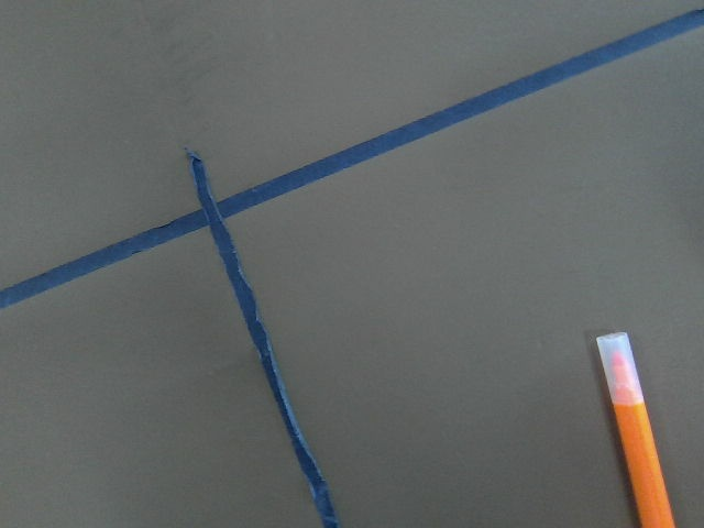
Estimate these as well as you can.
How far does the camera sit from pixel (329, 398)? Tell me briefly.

Looks like 28.2 cm.

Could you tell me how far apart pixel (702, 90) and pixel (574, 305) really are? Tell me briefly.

About 13.9 cm, straight-line.

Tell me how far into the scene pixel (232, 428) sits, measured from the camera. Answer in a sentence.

Pixel (232, 428) sits about 28.4 cm away.

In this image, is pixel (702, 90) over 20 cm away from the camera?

Yes

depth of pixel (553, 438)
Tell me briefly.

Maybe 27.8 cm.

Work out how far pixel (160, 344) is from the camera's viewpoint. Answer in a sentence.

The depth is 28.6 cm.

